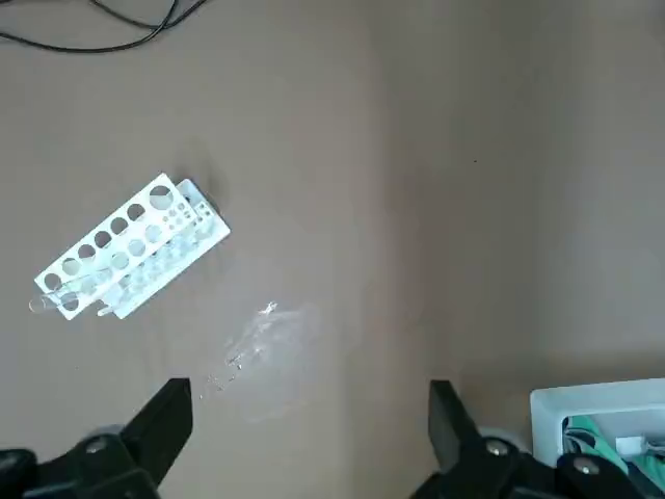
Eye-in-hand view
In the photo, the test tube rack at (x=128, y=250) is found to the left of the gripper.
From the viewpoint of this photo, the test tube rack at (x=128, y=250) is 50.3 cm away.
Looking through the wrist camera, the vertical separation between the gripper's forward line and the test tube rack at (x=128, y=250) is 1.3 cm up.
